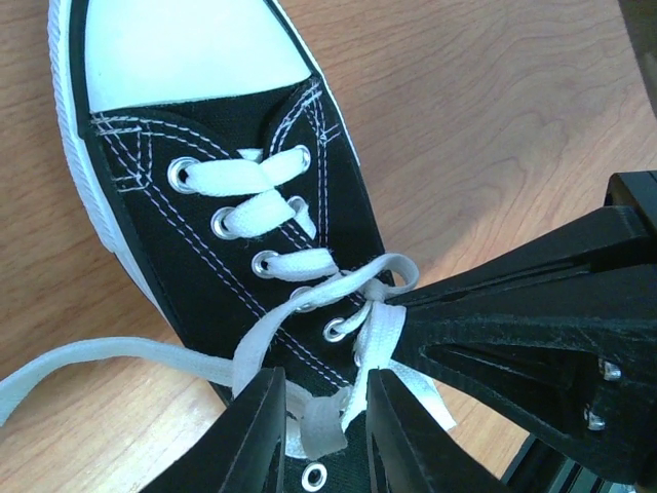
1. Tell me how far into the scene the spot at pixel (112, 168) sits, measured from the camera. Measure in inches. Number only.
4.1
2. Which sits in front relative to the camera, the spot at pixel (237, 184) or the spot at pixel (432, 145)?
spot at pixel (237, 184)
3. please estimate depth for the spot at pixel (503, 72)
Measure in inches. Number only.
9.5
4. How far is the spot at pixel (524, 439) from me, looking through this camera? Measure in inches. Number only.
9.3
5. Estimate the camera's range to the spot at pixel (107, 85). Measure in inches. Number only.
3.9
